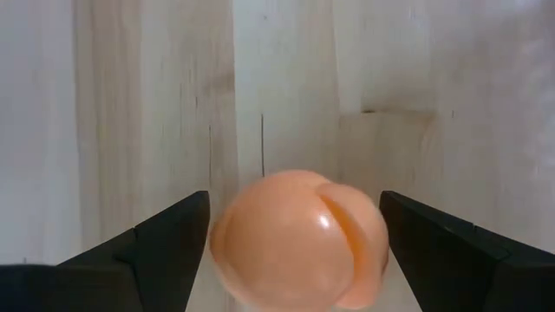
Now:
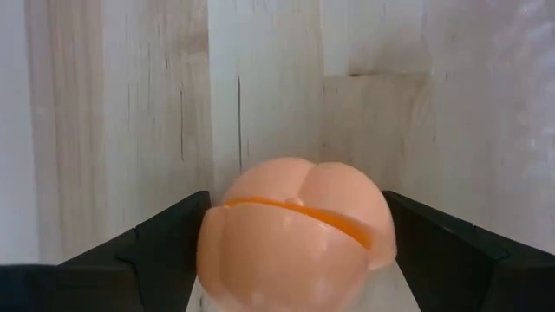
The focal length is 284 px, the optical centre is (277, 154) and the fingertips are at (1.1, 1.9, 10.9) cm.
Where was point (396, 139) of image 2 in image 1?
[406, 169]
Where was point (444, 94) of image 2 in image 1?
[450, 129]
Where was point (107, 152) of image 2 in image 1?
[143, 178]
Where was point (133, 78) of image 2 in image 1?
[167, 114]
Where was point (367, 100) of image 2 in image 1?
[378, 135]
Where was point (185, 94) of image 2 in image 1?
[213, 128]
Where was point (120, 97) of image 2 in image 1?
[156, 131]
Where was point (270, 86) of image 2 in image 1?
[291, 120]
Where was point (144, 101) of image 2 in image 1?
[176, 134]
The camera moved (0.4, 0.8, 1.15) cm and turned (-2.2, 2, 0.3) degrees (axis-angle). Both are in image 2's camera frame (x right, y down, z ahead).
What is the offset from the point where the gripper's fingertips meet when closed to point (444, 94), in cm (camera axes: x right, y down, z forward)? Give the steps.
Same point in image 1: (450, 129)
Lens distortion: small
With the camera's turn undone = (450, 129) rotated by (2.2, -2, -0.3) degrees = (437, 118)
Parallax in y = 118 - 94 = 24 px
Pixels from centre = 118 - 154 = -36 px
Depth = (focal length * move down - pixels from centre * move ahead) / parallax = (284 * 0.8 - (-36) * 1.15) / 24 = (227.2 - (-41.4)) / 24 = 268.6 / 24 = 11.2 cm
Right of the camera = (x - centre x) * depth / focal length = (444 - 277) * 11.2 / 284 = 6.6 cm
Down from the camera = (y - centre y) * depth / focal length = (94 - 154) * 11.2 / 284 = -2.4 cm
Offset = (right, down, depth) - fingertips = (6.6, -2.4, 11.2) - (1.1, 1.9, 10.9) = (5.5, -4.3, 0.3) cm
Is that point where the fingertips would close? no
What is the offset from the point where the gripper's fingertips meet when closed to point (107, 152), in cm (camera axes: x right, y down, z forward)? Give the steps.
Same point in image 1: (143, 178)
Lens distortion: small
With the camera's turn undone = (143, 178) rotated by (2.2, -2, -0.3) degrees = (131, 168)
Parallax in x = 131 - 107 = 24 px
Pixels from centre = 131 - 277 = -146 px
Depth = (focal length * move right - pixels from centre * move ahead) / parallax = (284 * 0.4 - (-146) * 1.15) / 24 = (113.6 - (-167.9)) / 24 = 281.5 / 24 = 11.7 cm
Right of the camera = (x - centre x) * depth / focal length = (107 - 277) * 11.7 / 284 = -7.0 cm
Down from the camera = (y - centre y) * depth / focal length = (152 - 154) * 11.7 / 284 = -0.1 cm
Offset = (right, down, depth) - fingertips = (-7.0, -0.1, 11.7) - (1.1, 1.9, 10.9) = (-8.1, -2.0, 0.8) cm
Is that point where the fingertips would close? no
